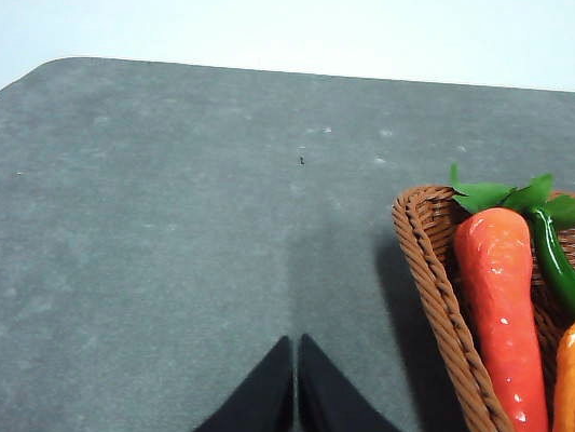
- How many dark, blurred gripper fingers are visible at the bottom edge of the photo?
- There are two dark gripper fingers visible.
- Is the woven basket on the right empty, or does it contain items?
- The woven basket contains items.
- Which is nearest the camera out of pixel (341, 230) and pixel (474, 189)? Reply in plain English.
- Pixel (474, 189), by the look of it.
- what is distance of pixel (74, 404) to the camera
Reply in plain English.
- It's about 242 mm away.
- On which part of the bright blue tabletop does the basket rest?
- The tabletop is grey, not blue; the basket is on the right.
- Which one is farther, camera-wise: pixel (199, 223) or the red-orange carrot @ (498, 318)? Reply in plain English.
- Farther: pixel (199, 223)
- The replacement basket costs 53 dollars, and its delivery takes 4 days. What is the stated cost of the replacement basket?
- 53 dollars
